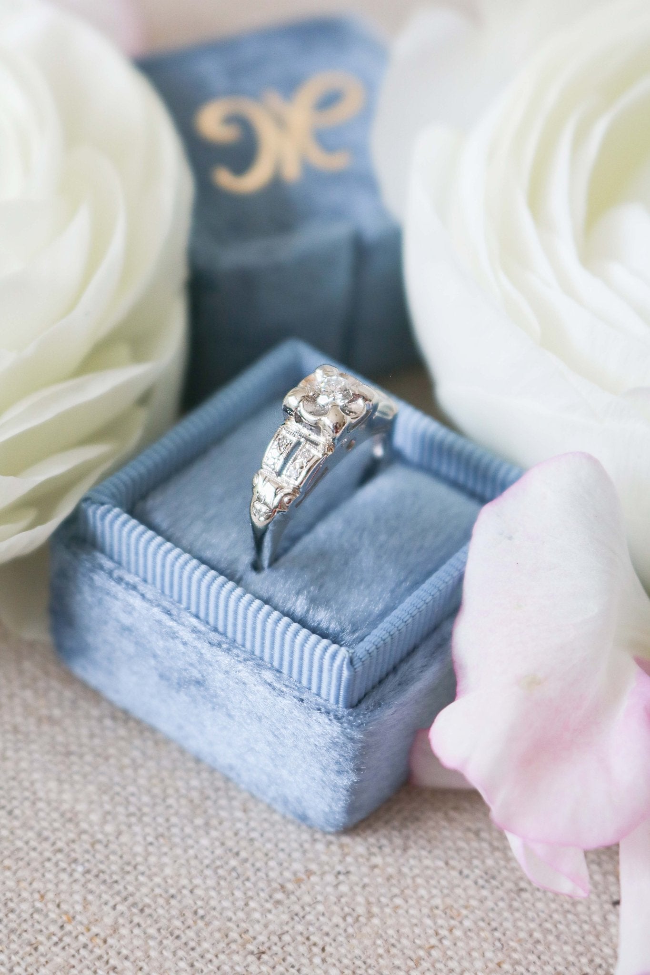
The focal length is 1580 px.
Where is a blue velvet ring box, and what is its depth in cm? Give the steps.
Pixel: (285, 626)
Edges: (55, 544), (445, 645)
Size in pixels = √((445 − 55)² + (645 − 544)²) = 403 px
Actual size ≈ 5.2 cm
Depth = focal length × actual size ÷ size in pixels = 1580 × 5.2 ÷ 403 = 20.4 cm
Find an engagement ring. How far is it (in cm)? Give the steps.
Pixel: (315, 453)
Edges: (258, 566), (364, 383)
Size in pixels = √((364 − 258)² + (566 − 383)²) = 211 px
Actual size ≈ 2.7 cm
Depth = focal length × actual size ÷ size in pixels = 1580 × 2.7 ÷ 211 = 20.2 cm
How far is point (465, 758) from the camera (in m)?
0.17
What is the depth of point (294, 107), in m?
0.27
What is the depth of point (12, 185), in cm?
20.7
